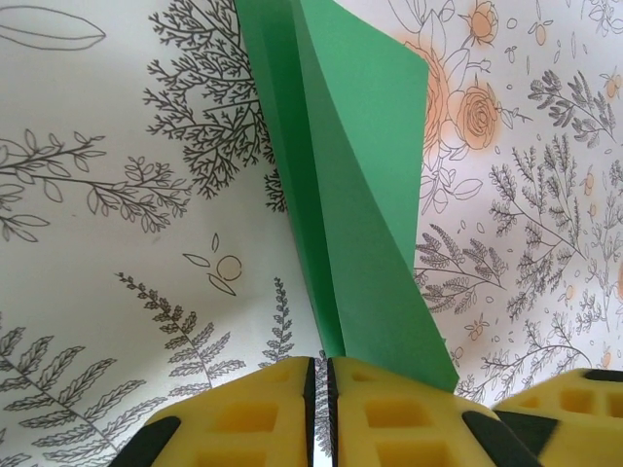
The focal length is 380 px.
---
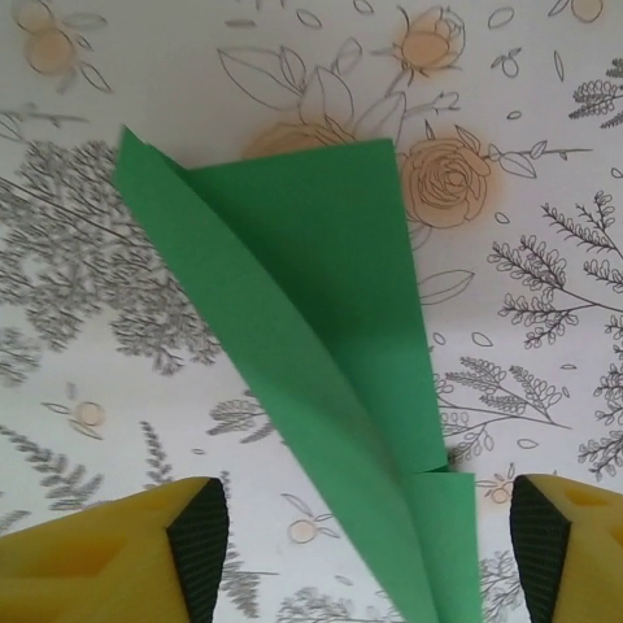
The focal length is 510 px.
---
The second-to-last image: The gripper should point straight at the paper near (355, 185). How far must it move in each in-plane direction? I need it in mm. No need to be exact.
7 mm right / 46 mm up
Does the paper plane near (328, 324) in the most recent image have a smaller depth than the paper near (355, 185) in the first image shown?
no
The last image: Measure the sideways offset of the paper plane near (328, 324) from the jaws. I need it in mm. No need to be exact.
11 mm left
